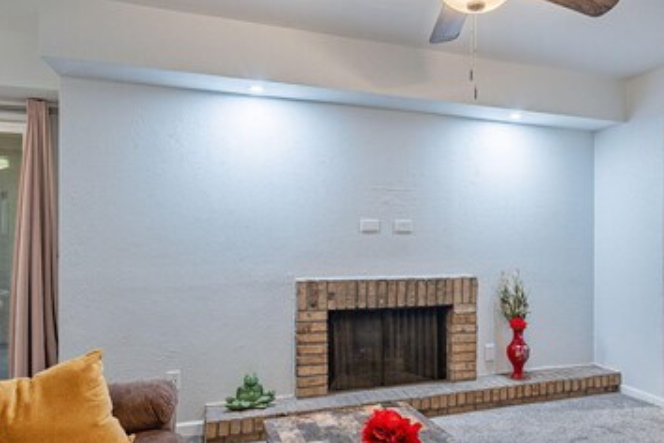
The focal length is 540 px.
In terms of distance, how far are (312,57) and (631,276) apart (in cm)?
298

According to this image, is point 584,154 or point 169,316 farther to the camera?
point 584,154

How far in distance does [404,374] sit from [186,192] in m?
2.06

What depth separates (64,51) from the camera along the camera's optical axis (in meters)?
3.33

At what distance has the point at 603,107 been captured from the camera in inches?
163

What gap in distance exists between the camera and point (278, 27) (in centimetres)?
358

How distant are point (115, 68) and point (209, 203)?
96cm

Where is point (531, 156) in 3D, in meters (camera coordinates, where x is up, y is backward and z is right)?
(0.55, -4.40, 1.70)

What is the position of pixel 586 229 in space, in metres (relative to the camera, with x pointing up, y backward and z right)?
(-0.07, -4.49, 2.25)

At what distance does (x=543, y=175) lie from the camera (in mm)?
4423

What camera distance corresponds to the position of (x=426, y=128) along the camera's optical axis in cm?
419

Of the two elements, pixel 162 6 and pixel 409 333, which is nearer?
pixel 162 6

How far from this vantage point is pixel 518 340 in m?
4.11

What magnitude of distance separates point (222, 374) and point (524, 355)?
88.2 inches

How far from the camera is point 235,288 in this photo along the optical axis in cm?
387

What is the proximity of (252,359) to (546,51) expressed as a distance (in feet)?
9.76

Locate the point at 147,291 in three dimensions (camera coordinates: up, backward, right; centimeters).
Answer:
(-45, -374, -114)

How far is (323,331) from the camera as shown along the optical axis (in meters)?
3.92

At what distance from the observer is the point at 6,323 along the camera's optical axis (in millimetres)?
4361

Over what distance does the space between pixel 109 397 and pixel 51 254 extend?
7.24ft

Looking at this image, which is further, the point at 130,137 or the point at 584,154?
the point at 584,154
